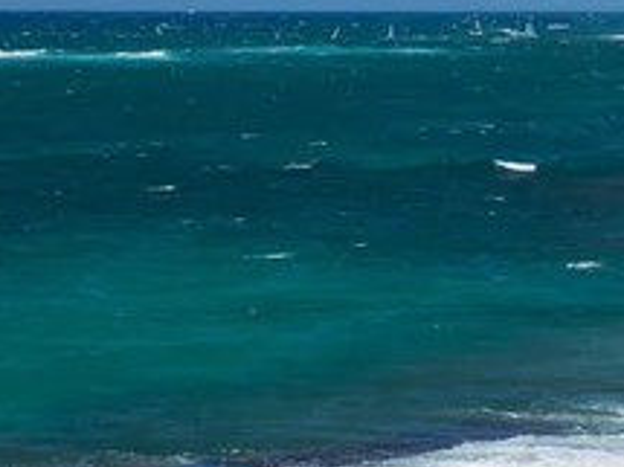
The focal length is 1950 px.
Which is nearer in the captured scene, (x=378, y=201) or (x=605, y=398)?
(x=605, y=398)

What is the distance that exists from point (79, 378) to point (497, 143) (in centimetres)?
4919

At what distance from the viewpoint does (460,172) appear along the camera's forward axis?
66.4 meters

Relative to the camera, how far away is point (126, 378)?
32.0 meters

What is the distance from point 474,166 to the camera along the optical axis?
68.3m

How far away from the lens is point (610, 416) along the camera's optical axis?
1122 inches

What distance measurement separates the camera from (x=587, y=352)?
33369 millimetres

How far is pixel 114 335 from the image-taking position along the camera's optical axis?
3589cm

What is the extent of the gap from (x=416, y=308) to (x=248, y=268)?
265 inches

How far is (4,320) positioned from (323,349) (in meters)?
6.96

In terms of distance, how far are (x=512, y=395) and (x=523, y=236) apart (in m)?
19.4

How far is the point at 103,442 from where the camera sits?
27935 millimetres

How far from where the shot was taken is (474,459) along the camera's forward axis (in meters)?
26.0

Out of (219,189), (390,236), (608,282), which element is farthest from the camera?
(219,189)

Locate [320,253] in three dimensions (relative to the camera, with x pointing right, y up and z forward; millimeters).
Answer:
(212, -484, 46422)

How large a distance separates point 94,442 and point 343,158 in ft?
149

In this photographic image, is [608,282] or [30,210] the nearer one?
[608,282]

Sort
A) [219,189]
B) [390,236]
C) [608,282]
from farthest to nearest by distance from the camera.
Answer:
[219,189], [390,236], [608,282]

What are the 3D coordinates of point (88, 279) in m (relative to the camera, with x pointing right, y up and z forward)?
(-4.83, -1.00, 42.56)

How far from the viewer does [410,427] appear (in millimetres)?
28409

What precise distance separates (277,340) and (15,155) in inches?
1607

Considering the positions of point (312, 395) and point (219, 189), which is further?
point (219, 189)

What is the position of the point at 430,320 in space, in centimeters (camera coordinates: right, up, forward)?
(227, -166, 3705)
